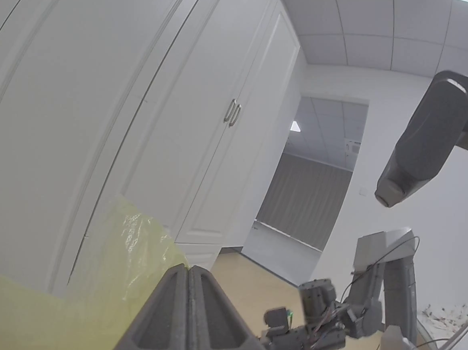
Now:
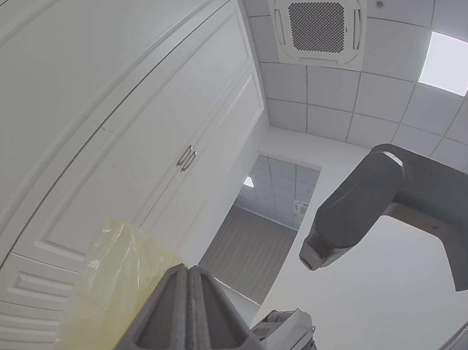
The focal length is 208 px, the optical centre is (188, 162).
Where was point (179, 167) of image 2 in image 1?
[226, 123]
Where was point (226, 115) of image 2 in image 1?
[263, 60]
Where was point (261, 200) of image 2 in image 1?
[310, 143]
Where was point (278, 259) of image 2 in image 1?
[335, 202]
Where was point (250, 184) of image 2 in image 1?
[297, 128]
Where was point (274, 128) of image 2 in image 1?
[313, 66]
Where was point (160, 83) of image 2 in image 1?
[190, 43]
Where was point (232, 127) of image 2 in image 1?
[271, 72]
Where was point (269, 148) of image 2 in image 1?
[311, 88]
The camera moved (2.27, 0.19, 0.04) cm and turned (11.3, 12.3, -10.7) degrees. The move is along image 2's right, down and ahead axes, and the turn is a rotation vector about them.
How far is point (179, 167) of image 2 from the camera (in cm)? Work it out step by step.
Match in image 1: (226, 123)
Lens distortion: small
Corrected for the turn = (226, 123) rotated by (-11.3, -12.3, 10.7) degrees = (183, 168)
Parallax in x = 183 - 179 = 4 px, too small to triangulate
Depth by eye ~ 88.6 cm
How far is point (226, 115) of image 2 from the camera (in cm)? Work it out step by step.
Match in image 1: (263, 60)
Lens distortion: too large to triangulate
Depth by eye ~ 105.8 cm
